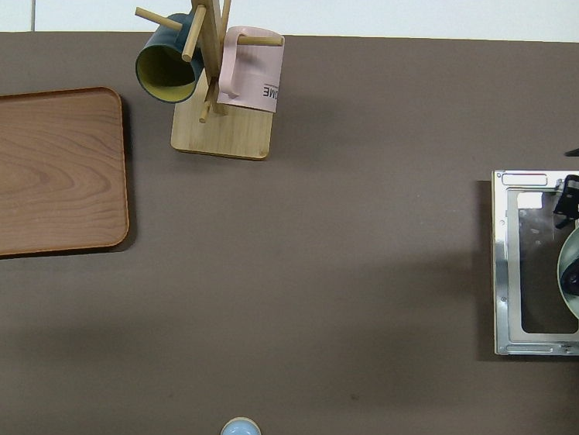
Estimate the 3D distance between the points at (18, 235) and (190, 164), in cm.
29.9
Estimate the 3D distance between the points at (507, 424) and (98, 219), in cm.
73.1
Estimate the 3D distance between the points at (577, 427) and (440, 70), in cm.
62.0
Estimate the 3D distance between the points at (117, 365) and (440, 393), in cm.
51.6
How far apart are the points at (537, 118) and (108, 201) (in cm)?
72.2
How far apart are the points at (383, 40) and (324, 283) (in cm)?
42.0
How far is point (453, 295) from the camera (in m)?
0.851
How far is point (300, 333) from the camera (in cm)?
84.6
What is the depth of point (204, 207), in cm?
86.3
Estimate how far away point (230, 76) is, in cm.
66.6
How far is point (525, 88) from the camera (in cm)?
88.2
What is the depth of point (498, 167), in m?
0.860
